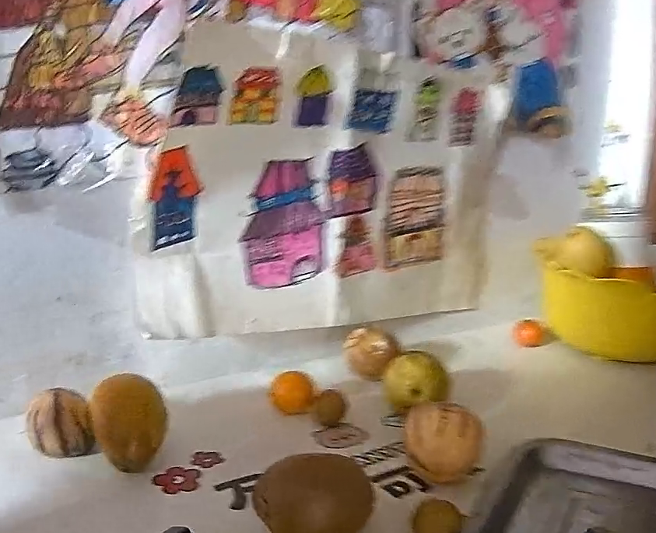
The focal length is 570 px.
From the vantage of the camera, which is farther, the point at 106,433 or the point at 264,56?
the point at 264,56

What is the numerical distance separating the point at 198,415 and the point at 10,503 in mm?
166

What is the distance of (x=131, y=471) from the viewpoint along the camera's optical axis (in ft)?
1.144

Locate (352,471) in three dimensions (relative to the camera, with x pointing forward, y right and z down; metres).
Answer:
(0.291, 0.012, 0.107)

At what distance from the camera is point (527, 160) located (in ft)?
2.137

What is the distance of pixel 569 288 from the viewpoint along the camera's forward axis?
1.852ft

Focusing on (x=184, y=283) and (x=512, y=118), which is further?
(x=512, y=118)

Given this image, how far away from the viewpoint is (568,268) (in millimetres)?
551

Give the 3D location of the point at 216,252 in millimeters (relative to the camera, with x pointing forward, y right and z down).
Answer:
(486, -93, -14)

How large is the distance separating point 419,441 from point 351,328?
22.9 centimetres

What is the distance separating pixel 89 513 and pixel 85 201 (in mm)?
234

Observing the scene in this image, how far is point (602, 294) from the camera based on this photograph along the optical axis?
1.752ft

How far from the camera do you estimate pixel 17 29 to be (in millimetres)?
361

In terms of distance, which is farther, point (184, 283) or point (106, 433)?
point (184, 283)

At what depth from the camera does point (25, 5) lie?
35.8 centimetres

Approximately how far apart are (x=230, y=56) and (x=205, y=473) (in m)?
0.314

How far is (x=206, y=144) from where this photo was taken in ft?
1.504
